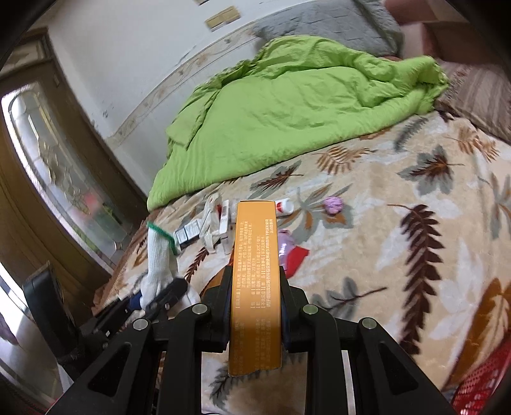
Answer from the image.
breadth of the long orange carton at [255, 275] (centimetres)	2.4
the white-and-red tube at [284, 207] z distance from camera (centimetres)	33.8
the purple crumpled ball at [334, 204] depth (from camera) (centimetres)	28.8
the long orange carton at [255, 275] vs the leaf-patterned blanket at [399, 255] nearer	long orange carton
